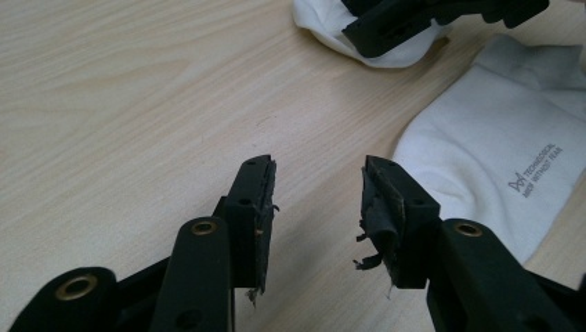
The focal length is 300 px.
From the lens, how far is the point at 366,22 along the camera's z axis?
0.508 feet

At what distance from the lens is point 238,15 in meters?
0.195

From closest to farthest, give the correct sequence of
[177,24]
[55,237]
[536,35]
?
[55,237], [177,24], [536,35]

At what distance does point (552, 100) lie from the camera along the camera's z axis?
18.6 cm

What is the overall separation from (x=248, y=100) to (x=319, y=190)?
0.207ft

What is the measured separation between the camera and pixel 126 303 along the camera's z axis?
63 millimetres

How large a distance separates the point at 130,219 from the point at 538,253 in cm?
18.1

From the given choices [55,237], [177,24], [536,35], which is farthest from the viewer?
[536,35]

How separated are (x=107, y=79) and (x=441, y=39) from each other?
211 millimetres

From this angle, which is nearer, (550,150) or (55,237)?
(55,237)

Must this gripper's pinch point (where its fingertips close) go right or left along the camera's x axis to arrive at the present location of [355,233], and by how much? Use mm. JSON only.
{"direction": "right", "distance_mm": 18}

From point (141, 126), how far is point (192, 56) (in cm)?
5.4

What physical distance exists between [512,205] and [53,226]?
206mm

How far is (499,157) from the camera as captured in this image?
0.160 meters

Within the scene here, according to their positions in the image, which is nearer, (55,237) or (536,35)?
(55,237)

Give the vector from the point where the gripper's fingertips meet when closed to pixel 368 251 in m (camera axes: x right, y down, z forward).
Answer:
(0.023, 0.029, 0.015)

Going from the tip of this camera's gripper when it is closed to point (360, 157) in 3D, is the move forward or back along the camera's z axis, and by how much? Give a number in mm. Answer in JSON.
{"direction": "forward", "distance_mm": 37}

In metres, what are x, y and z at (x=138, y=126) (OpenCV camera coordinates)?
(-0.076, -0.019, 0.147)

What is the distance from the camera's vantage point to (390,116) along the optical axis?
0.544ft

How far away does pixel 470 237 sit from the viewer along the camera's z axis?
0.067m

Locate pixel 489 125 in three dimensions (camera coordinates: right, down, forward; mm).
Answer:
(113, -24, 171)

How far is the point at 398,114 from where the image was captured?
0.550ft

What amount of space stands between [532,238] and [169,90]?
7.61 inches

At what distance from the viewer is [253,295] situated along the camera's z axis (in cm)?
11.3

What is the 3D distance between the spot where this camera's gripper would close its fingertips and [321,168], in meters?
0.033

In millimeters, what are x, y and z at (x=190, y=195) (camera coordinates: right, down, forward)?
(-45, 13, 132)

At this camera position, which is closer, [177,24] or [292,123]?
[292,123]
